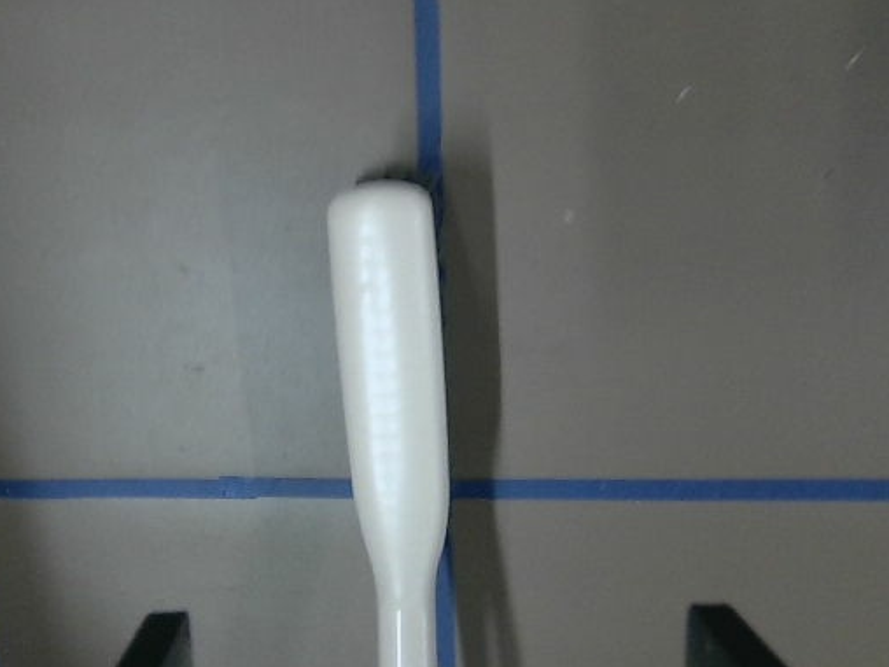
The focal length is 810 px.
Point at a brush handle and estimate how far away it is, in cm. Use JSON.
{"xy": [382, 228], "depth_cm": 28.1}
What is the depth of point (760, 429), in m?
0.342
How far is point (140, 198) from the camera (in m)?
0.350
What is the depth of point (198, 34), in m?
0.329
